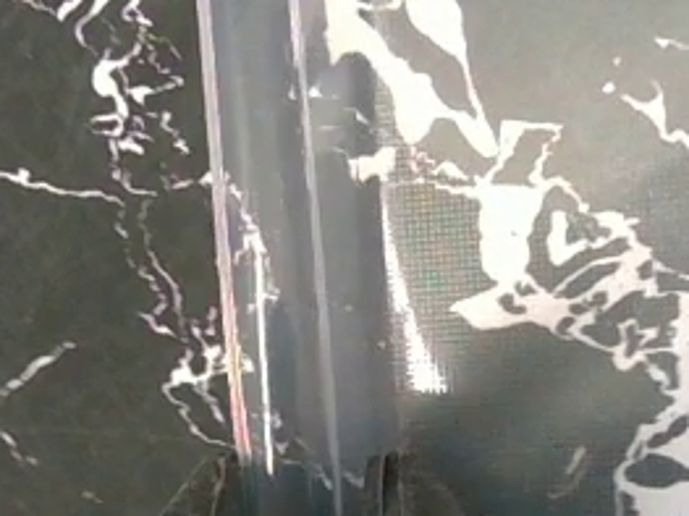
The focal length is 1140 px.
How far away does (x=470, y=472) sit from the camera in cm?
15.2

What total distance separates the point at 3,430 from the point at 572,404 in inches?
3.49

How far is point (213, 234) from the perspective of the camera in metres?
0.167

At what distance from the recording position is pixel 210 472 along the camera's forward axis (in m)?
0.133

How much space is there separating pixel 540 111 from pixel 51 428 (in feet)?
0.287

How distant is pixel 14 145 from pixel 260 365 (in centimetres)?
5.5

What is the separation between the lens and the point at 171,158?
0.170 metres

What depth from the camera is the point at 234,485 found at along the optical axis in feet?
0.435

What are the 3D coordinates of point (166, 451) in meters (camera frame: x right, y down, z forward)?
(-0.026, 0.029, 0.168)

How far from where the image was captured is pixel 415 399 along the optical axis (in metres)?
0.155

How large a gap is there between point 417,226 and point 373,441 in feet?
0.099

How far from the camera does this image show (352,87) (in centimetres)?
16.0

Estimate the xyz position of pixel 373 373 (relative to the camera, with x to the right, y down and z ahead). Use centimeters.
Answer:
(0.4, 1.6, 15.6)

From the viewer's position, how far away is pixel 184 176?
0.555 ft

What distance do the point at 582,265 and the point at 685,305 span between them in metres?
0.014

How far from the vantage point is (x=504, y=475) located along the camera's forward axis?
0.493ft

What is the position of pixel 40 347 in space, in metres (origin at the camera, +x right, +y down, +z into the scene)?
(-0.047, 0.014, 0.176)

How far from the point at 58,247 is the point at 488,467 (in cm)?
7.4
